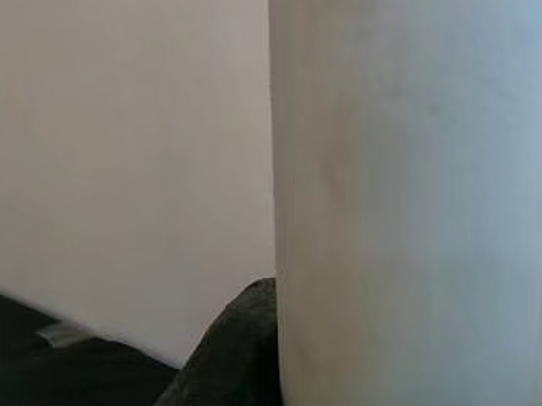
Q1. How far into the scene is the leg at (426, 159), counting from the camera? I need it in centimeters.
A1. 5.5

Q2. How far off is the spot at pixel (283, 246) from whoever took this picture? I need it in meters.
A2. 0.065

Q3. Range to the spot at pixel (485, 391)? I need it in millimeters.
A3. 57

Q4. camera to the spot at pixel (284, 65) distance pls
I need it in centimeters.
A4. 6.2

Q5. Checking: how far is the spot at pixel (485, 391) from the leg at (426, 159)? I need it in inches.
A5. 0.9

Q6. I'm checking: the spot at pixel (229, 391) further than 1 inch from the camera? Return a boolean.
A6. true

